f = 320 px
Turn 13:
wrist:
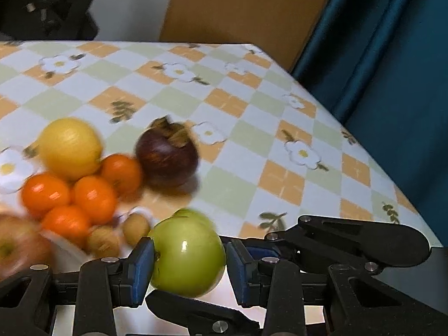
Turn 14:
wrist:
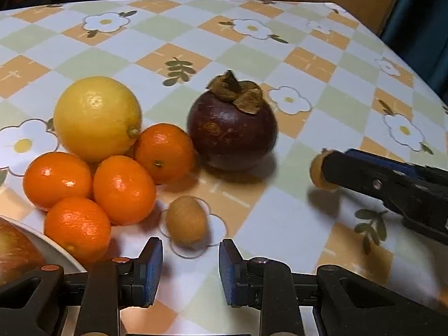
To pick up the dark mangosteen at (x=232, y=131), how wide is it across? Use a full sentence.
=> The width across the dark mangosteen at (x=232, y=131) works out to 5.5 centimetres.
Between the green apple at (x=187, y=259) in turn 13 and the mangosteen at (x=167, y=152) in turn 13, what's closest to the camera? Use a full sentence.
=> Of the green apple at (x=187, y=259) in turn 13 and the mangosteen at (x=167, y=152) in turn 13, the one in front from the camera's view is the green apple.
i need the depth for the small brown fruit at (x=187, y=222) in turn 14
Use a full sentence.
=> The distance from the camera to the small brown fruit at (x=187, y=222) in turn 14 comes out to 17.0 centimetres.
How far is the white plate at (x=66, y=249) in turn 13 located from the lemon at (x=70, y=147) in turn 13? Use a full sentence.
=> In the real scene, the white plate at (x=66, y=249) in turn 13 and the lemon at (x=70, y=147) in turn 13 are separated by 8.4 centimetres, point to point.
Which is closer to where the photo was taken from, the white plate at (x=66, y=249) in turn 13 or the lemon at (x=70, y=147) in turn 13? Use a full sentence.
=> Checking the white plate at (x=66, y=249) in turn 13 against the lemon at (x=70, y=147) in turn 13, the one with less depth is the white plate.
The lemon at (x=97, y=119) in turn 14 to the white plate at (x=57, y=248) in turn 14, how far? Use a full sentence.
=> The lemon at (x=97, y=119) in turn 14 and the white plate at (x=57, y=248) in turn 14 sit about 7.6 centimetres from each other.
